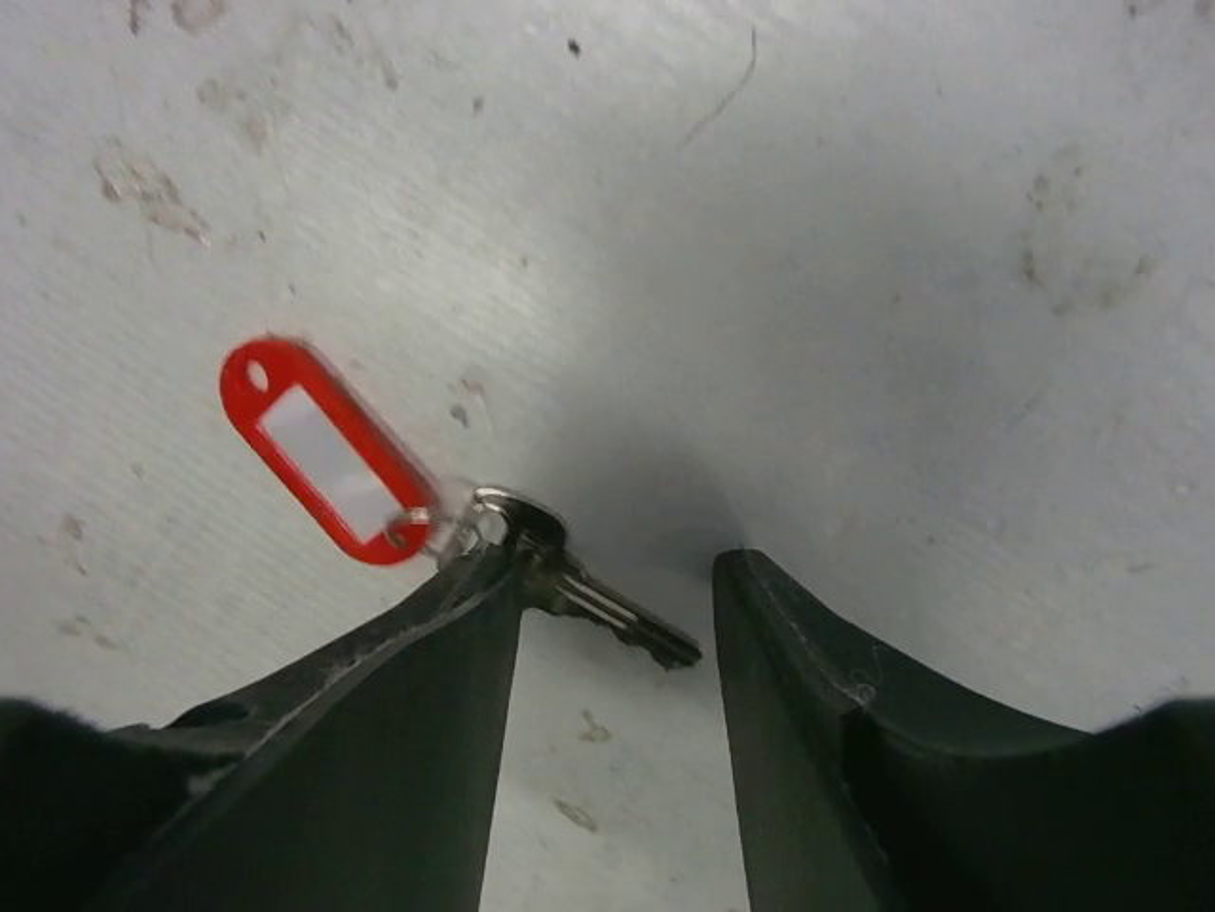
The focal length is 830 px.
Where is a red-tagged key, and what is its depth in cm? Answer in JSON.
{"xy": [316, 437], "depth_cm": 15.2}
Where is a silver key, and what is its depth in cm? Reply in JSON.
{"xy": [511, 521], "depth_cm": 15.3}
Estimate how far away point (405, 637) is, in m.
0.094
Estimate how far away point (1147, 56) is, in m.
0.112
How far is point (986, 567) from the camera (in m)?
0.144
